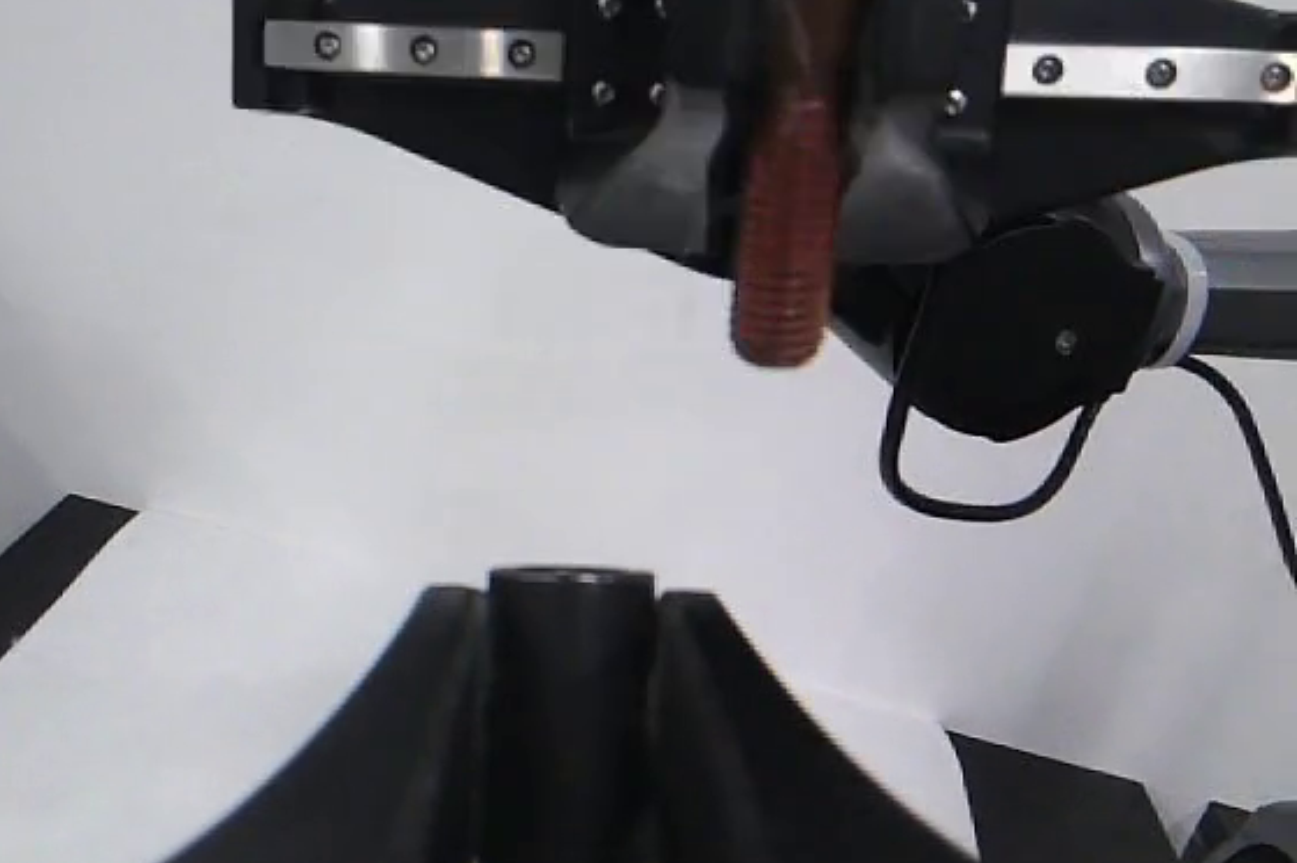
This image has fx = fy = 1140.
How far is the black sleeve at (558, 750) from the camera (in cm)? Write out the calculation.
True span: about 1.5 cm
Opposite edges: (487, 750), (649, 752)
Span in the image = sqrt((649 - 487)^2 + (752 - 750)^2) = 162 px
Distance from the camera = focal length * true span / span in the image = 1140 * 1.5 / 162 = 10.6 cm
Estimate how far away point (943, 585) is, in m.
0.733
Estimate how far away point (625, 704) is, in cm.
10.5
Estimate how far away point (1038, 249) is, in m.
0.267
